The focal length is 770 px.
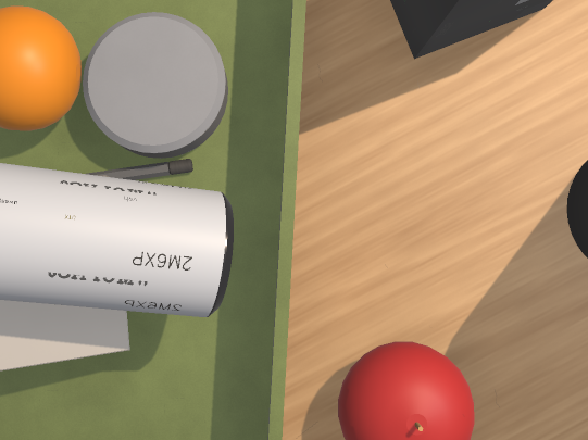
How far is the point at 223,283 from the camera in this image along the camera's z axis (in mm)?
374

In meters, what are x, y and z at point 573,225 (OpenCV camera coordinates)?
(0.174, 0.003, 0.482)

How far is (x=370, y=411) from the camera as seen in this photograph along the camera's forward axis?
0.417 metres

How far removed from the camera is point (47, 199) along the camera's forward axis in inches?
13.80

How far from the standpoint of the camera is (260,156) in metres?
0.482

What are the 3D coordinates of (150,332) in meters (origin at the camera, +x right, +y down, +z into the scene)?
(-0.089, 0.070, 0.477)

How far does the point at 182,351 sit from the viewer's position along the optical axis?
47.7cm

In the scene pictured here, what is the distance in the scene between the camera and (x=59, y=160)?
479 millimetres

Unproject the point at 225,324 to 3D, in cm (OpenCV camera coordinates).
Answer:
(-4.3, 6.5, 47.8)

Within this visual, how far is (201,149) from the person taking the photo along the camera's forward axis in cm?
48.2

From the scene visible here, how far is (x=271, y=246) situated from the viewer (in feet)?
1.577

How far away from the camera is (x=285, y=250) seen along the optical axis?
40.9 cm
